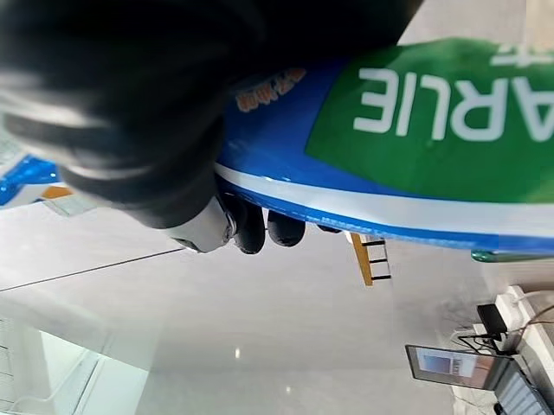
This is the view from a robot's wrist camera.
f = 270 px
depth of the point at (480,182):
2.6 in
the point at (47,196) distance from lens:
5.6 in
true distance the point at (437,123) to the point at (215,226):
3.2 in
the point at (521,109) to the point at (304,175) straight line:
2.1 in
